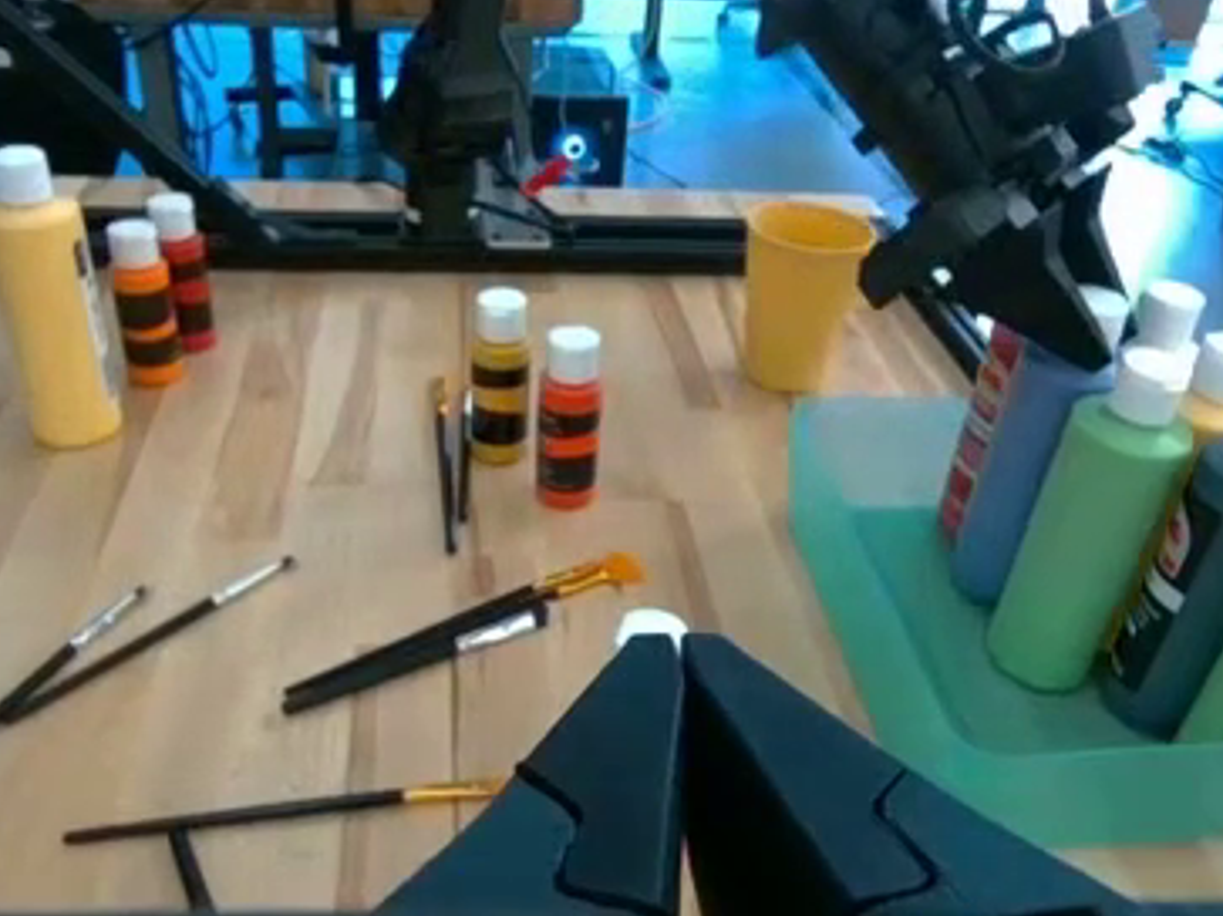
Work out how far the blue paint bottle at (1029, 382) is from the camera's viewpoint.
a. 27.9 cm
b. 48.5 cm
b
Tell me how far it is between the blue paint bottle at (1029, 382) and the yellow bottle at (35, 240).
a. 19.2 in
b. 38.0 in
a
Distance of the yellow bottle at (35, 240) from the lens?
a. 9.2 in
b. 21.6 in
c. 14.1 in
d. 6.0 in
b
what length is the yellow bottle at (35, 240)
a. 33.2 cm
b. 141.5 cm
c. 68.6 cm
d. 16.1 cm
d
